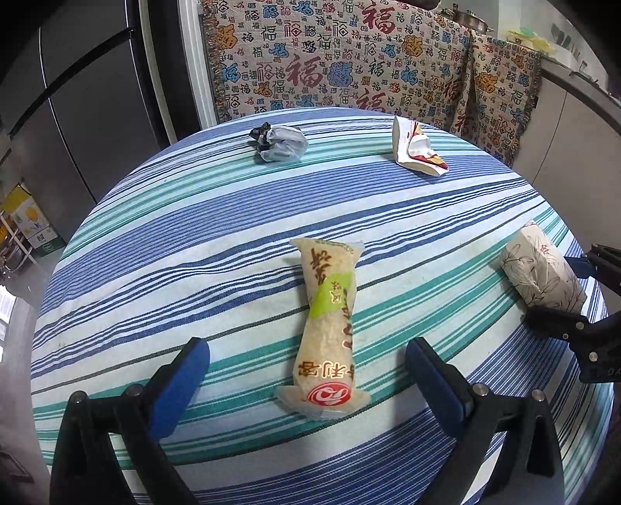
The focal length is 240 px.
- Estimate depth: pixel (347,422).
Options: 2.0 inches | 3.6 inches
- 3.6 inches
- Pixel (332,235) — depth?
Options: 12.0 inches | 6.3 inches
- 6.3 inches
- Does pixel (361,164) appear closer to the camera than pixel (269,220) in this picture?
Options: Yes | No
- No
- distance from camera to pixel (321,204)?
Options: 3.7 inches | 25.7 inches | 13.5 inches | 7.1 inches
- 7.1 inches
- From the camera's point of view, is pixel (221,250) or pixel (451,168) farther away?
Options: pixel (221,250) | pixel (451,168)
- pixel (451,168)
